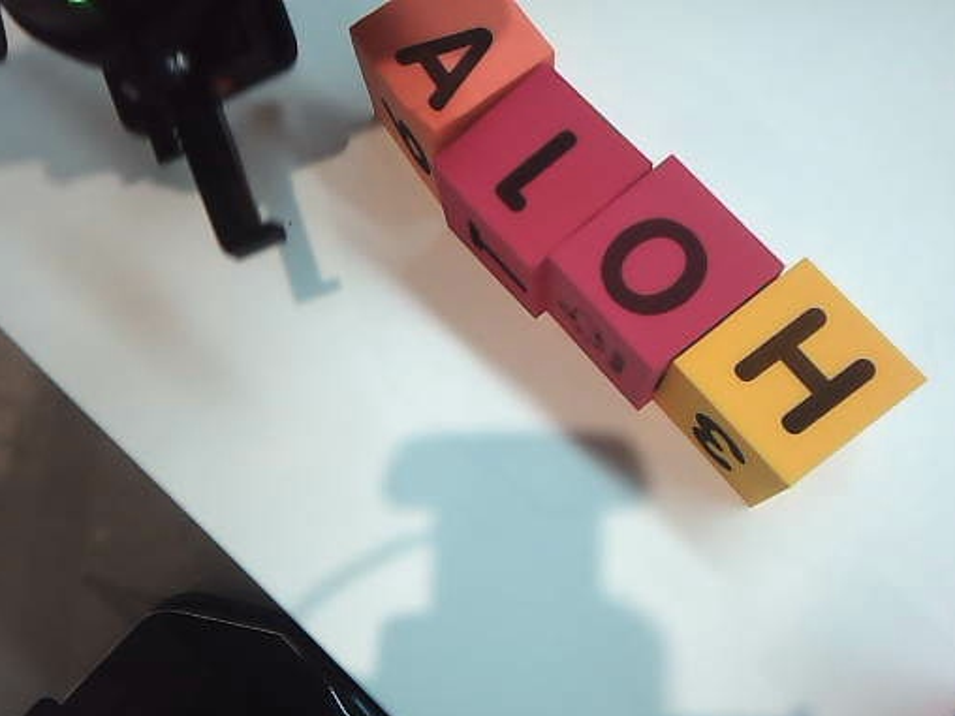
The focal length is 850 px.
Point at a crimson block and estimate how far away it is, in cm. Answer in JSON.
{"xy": [544, 160], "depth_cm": 27.0}
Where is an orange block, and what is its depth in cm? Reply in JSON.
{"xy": [438, 61], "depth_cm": 28.0}
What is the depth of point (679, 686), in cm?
28.6
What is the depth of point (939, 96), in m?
0.309
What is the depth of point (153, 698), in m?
0.930
